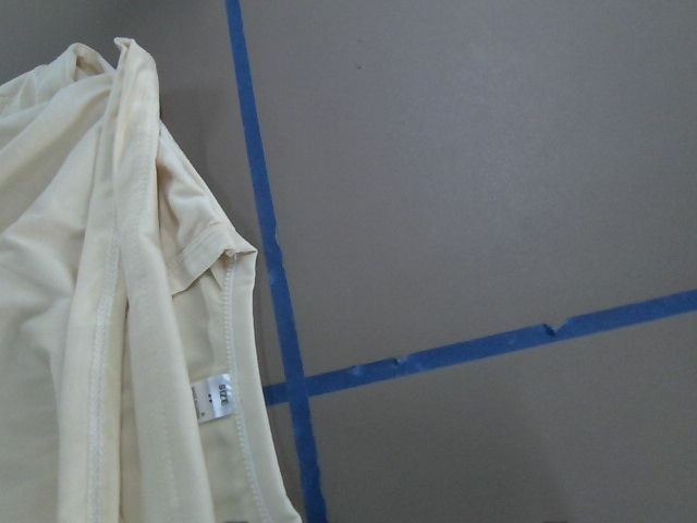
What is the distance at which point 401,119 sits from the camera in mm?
300

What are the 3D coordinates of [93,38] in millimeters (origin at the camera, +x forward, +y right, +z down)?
(363, -185, -160)

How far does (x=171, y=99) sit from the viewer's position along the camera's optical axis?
0.33 m

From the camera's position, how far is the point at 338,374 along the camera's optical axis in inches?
9.94

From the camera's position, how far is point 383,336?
0.839 ft

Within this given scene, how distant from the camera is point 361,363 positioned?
0.25 metres

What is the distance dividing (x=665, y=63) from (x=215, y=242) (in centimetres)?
27.5

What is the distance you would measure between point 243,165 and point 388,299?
0.12 m

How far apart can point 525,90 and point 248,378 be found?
0.735 feet

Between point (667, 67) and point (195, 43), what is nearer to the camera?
point (667, 67)

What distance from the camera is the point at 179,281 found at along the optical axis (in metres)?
0.28

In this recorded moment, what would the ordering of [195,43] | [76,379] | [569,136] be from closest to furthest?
1. [76,379]
2. [569,136]
3. [195,43]

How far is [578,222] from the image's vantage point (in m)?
0.26

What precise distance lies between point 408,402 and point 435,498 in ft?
0.14

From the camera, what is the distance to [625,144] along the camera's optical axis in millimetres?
273

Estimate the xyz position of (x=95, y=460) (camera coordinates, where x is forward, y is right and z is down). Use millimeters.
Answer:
(245, -124, 98)

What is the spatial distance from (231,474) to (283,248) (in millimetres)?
118

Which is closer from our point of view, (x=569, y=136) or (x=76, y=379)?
(x=76, y=379)

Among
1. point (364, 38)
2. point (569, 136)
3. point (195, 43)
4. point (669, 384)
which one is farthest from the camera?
point (195, 43)

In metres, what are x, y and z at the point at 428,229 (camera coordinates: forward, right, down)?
(0.273, 0.043, -0.017)

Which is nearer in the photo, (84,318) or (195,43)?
(84,318)

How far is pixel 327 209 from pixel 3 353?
202 millimetres

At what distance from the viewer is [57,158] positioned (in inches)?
12.59
